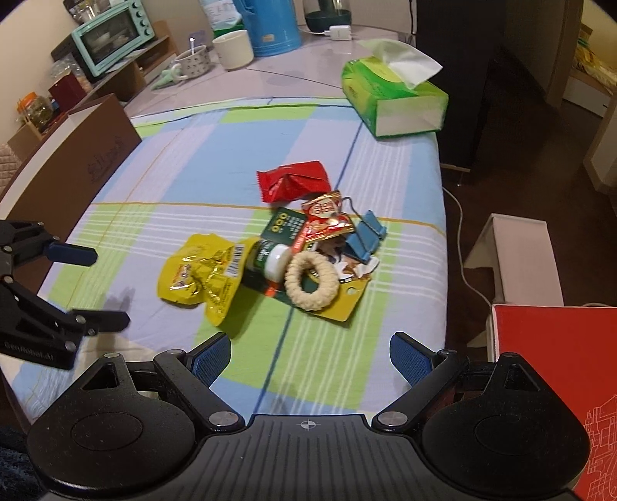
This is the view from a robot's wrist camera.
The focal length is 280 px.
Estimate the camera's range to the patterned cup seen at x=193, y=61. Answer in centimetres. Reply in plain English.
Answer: The distance from the camera to the patterned cup seen at x=193, y=61 is 52.9 cm.
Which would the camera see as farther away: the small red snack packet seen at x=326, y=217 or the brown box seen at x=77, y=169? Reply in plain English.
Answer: From the camera's viewpoint, the farther of the small red snack packet seen at x=326, y=217 and the brown box seen at x=77, y=169 is the brown box.
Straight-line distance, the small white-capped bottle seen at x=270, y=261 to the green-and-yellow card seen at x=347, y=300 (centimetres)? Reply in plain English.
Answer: The green-and-yellow card seen at x=347, y=300 lies at a distance from the small white-capped bottle seen at x=270, y=261 of about 7.0 cm.
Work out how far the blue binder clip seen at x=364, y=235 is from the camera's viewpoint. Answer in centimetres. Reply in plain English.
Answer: The distance from the camera to the blue binder clip seen at x=364, y=235 is 24.7 cm.
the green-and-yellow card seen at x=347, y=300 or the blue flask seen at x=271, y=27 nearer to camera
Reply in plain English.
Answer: Comparing the green-and-yellow card seen at x=347, y=300 and the blue flask seen at x=271, y=27, the smaller distance from the camera belongs to the green-and-yellow card.
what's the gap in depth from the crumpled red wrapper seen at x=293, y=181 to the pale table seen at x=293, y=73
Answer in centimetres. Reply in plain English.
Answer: Compared with the crumpled red wrapper seen at x=293, y=181, the pale table seen at x=293, y=73 is farther from the lens by 19.1 cm.
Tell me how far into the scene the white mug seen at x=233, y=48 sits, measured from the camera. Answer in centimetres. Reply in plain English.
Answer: Seen from the camera, the white mug seen at x=233, y=48 lies at a depth of 49.3 cm.
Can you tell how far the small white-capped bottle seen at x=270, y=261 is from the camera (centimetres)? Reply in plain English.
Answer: The camera is separated from the small white-capped bottle seen at x=270, y=261 by 23.3 cm.
